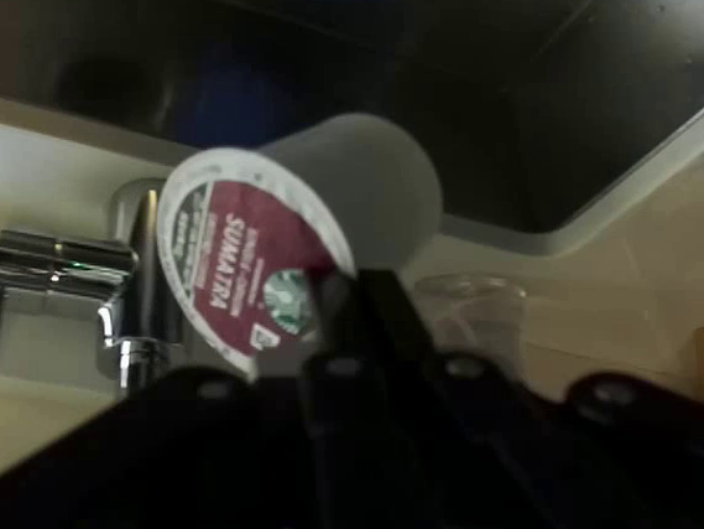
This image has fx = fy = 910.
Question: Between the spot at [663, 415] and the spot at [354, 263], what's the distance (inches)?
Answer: 2.4

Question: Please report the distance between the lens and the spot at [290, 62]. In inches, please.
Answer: 25.5

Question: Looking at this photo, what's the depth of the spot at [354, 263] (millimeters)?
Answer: 169

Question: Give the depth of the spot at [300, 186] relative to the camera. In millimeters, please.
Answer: 170

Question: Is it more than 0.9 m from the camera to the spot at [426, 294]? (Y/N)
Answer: N

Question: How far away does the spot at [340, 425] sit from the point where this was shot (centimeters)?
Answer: 11.0

